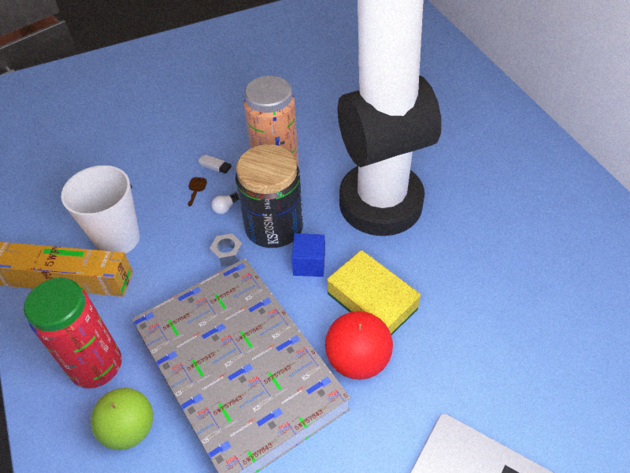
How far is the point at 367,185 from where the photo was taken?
2.731 ft

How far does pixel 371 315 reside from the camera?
71.3 centimetres

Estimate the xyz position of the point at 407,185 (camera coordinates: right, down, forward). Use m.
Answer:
(0.129, -0.071, 0.853)

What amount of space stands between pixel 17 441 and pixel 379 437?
41.2cm

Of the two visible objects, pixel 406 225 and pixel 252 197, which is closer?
pixel 252 197

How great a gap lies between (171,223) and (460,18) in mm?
675

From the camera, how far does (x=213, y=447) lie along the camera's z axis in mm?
653

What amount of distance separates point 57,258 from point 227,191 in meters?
0.258

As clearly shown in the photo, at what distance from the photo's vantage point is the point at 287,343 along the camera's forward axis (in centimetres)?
72.7

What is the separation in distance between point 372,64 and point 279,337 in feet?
1.095

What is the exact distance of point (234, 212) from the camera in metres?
0.902

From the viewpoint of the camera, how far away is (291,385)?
0.694 m

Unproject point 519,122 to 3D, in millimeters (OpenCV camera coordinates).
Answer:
(335, -187, 1006)

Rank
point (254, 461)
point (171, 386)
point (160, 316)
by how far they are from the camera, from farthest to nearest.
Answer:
point (160, 316) > point (171, 386) > point (254, 461)

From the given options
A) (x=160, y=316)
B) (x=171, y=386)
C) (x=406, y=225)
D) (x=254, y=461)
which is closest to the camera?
(x=254, y=461)

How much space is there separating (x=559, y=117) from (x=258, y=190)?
53.6 cm

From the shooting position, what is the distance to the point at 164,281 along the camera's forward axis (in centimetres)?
82.9

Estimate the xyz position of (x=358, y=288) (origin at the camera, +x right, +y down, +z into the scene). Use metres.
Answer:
(0.055, 0.066, 0.771)

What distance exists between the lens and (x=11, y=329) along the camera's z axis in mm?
789

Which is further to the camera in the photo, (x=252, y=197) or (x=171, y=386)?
(x=252, y=197)

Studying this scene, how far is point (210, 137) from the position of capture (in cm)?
100.3

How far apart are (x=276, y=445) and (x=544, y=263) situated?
0.436 m
